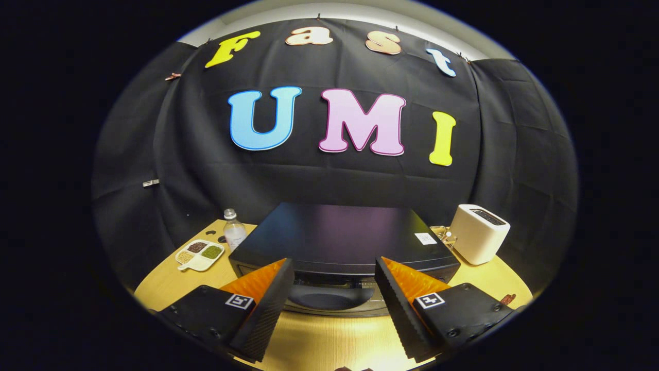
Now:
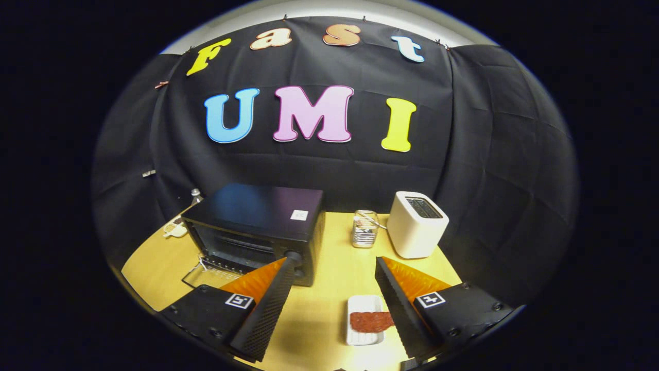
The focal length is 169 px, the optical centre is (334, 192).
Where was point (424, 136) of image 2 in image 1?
[460, 149]
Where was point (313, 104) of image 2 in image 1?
[366, 111]
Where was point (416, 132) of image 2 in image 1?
[455, 146]
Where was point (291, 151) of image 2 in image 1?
[337, 163]
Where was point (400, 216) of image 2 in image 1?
[471, 226]
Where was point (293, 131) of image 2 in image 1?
[343, 141]
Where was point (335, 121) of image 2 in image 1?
[388, 133]
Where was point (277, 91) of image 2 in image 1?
[324, 93]
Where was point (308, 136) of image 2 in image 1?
[360, 147]
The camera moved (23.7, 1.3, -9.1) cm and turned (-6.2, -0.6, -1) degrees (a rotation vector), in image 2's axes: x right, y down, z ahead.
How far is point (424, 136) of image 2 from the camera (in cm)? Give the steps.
Match in image 1: (460, 149)
Lens distortion: too large to triangulate
Estimated depth ≈ 76.2 cm
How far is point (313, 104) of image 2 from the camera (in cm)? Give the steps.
Match in image 1: (366, 111)
Lens distortion: too large to triangulate
Estimated depth ≈ 67.1 cm
